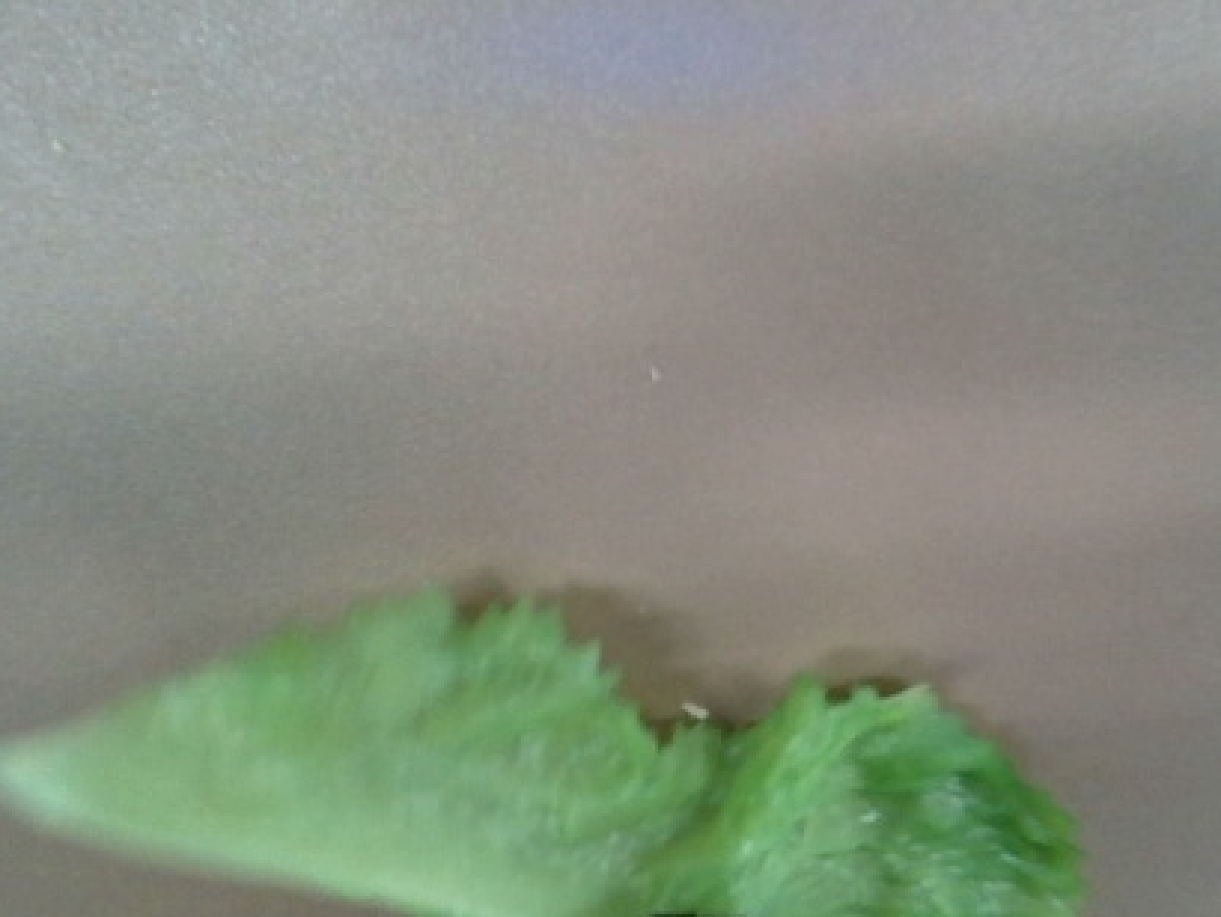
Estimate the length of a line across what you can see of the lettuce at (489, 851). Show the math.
Real size: about 16.2 cm
Edges: (9, 805), (1079, 909)
Apparent size = sqrt((1079 - 9)^2 + (909 - 805)^2) = 1075 px
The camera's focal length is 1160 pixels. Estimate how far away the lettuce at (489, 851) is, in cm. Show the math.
Distance = focal length * real size / apparent size = 1160 * 16.2 / 1075 = 17.5 cm
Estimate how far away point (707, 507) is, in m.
0.161
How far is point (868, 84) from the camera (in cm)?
14.3
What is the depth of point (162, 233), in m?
0.147
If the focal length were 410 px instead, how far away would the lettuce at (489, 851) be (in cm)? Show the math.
Distance = focal length * real size / apparent size = 410 * 16.2 / 1075 = 6.2 cm
